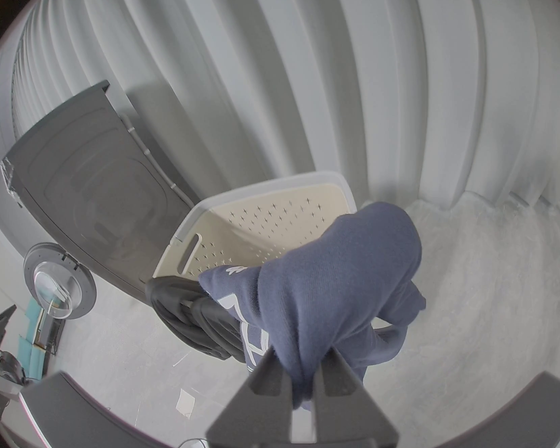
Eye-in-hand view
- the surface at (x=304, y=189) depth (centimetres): 35.4
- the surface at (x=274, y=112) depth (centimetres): 46.5
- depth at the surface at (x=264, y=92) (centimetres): 42.4
